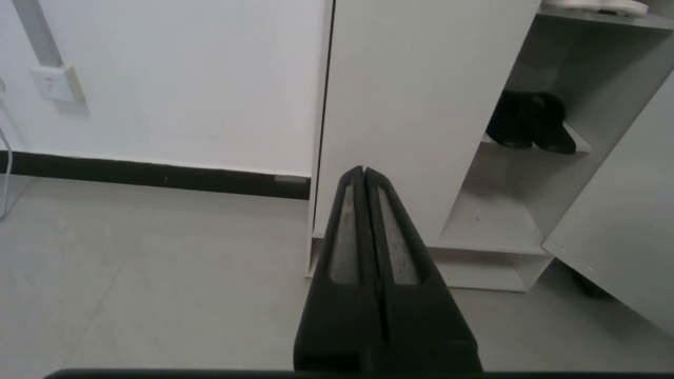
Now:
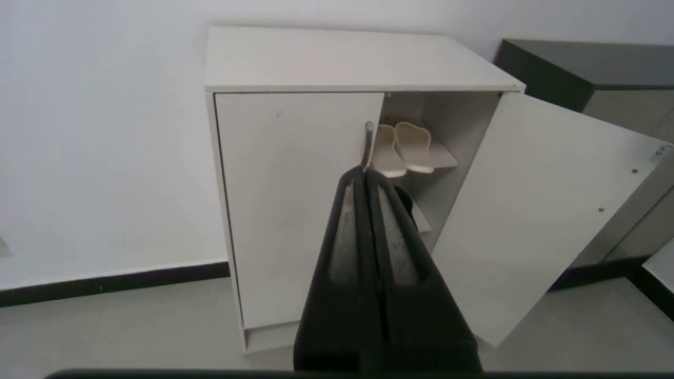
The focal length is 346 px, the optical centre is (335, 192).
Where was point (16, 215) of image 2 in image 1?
[95, 60]
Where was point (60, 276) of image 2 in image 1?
[127, 154]
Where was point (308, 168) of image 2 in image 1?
out of view
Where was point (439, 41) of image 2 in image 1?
out of view
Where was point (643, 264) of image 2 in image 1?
out of view
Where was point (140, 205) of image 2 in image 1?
[221, 73]
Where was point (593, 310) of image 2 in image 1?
out of view
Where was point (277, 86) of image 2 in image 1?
out of view
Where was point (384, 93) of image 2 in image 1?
out of view
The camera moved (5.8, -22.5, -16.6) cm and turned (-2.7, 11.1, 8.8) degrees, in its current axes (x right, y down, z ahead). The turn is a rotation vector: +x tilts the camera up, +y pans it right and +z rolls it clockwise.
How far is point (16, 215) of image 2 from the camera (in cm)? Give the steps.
In image 1: (95, 60)
Lens distortion: small
Without the rotation = (95, 60) rotated by (2.7, -11.1, -8.8) degrees = (-52, 66)
Shift in y = 66 − 215 = -149 px
Pixels from centre = 66 − 192 = -126 px
Depth = (focal length × move down − pixels from centre × move ahead) / shift = (346 × (-22.5) − (-126) × (-16.6)) / (-149) = (-7785 − 2091.6) / (-149) = -9876.6 / (-149) = 66.3 cm
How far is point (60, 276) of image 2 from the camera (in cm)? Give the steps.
In image 1: (127, 154)
Lens distortion: small
Without the rotation = (127, 154) rotated by (2.7, -11.1, -8.8) degrees = (16, 173)
Shift in y = 173 − 276 = -103 px
Pixels from centre = 173 − 192 = -19 px
Depth = (focal length × move down − pixels from centre × move ahead) / shift = (346 × (-22.5) − (-19) × (-16.6)) / (-103) = (-7785 − 315.4) / (-103) = -8100.4 / (-103) = 78.6 cm
